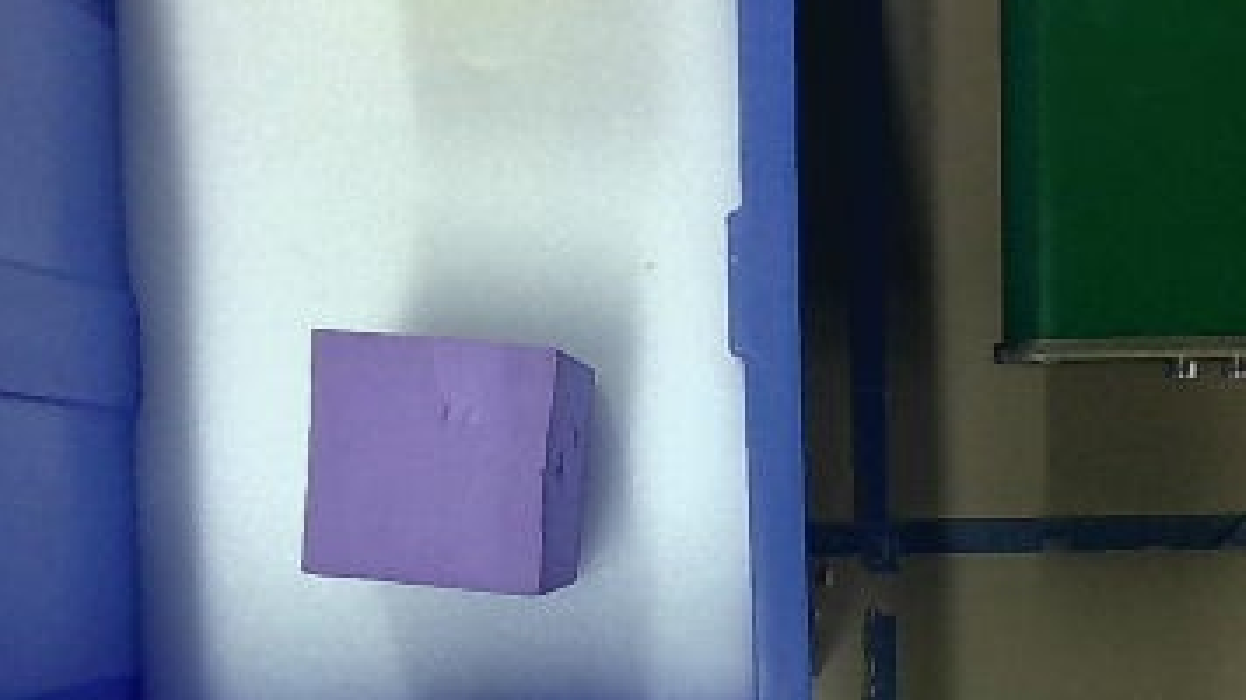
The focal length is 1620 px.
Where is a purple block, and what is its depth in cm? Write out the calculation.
Location: (446, 439)
Edges: (310, 451), (582, 474)
Apparent span = sqrt((582 - 310)**2 + (474 - 451)**2) = 273 px
True span ~ 6.7 cm
Depth = focal length * true span / apparent span = 1620 * 6.7 / 273 = 39.8 cm
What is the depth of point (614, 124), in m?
0.43
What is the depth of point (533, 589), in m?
0.40
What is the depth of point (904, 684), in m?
0.47
